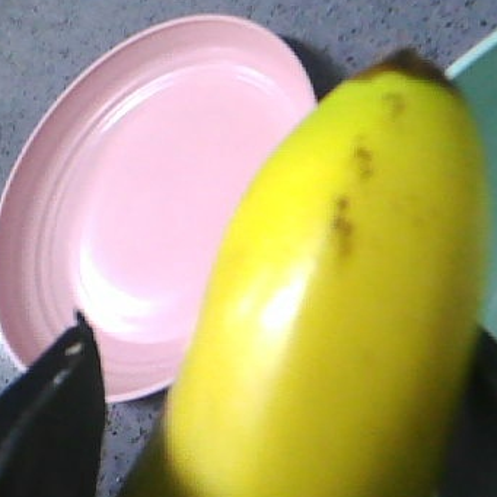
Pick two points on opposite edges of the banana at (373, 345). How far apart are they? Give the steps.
True size ≈ 3.4 cm
Edge pixels: (211, 276), (462, 383)
Size in the image = sqrt((462 - 211)^2 + (383 - 276)^2) = 273 px
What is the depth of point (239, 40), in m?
0.354
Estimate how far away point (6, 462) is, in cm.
7.8
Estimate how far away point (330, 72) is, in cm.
34.0
